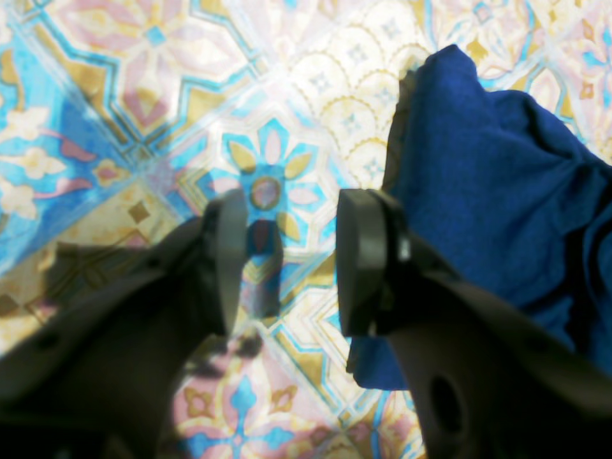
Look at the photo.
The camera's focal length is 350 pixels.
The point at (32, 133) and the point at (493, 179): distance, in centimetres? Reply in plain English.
Straight-line distance, the point at (32, 133) to the point at (493, 179): 22.5 centimeters.
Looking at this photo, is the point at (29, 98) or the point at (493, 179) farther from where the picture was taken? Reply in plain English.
Of the point at (29, 98) and the point at (493, 179), the one farther from the camera is the point at (493, 179).
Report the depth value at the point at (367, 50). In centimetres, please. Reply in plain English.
From the look of it, the point at (367, 50) is 19.6 centimeters from the camera.
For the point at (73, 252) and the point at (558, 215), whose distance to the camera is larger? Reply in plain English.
Between the point at (73, 252) and the point at (558, 215), the object deeper in the scene is the point at (558, 215).
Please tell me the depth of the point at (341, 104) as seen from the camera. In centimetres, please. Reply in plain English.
The camera sees the point at (341, 104) at a depth of 19.3 centimeters.
